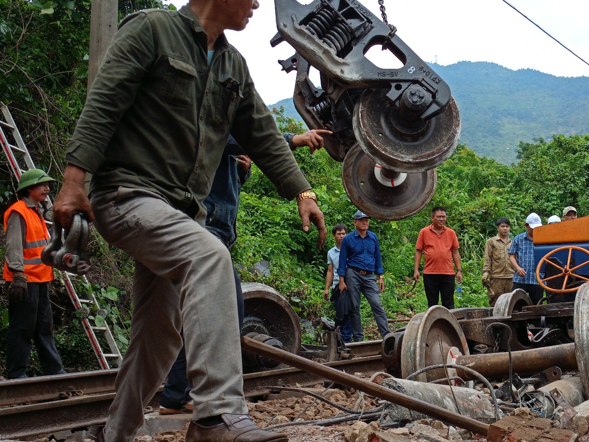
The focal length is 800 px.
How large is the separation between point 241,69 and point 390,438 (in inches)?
64.5

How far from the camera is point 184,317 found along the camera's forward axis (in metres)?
2.83

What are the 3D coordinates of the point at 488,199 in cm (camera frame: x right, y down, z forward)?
(526, -59, 2131)

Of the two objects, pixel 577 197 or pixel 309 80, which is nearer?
pixel 309 80

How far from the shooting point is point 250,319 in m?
7.38

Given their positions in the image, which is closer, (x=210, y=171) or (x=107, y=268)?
(x=210, y=171)

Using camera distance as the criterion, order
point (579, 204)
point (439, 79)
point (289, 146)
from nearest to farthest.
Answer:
1. point (289, 146)
2. point (439, 79)
3. point (579, 204)

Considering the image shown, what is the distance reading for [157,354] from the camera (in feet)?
10.3

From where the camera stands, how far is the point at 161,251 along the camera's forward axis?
2.88 m

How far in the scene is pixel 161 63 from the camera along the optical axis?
10.1 feet

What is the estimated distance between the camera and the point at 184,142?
315cm

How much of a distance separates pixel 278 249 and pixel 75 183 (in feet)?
34.3

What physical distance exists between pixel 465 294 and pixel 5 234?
34.6ft

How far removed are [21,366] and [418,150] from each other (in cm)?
377

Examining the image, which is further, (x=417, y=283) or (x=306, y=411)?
(x=417, y=283)

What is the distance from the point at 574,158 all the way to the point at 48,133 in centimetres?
2135

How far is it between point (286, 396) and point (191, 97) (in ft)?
12.0

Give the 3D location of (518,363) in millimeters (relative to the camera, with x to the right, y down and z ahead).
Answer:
(1705, 1088, 5940)

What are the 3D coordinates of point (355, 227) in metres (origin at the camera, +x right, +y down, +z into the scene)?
(0.98, 0.10, 12.67)

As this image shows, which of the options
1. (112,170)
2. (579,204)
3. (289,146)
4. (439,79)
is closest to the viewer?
(112,170)

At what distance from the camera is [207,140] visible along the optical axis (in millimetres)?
3225

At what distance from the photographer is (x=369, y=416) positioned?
4474 millimetres

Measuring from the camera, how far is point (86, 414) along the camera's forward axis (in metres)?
5.33
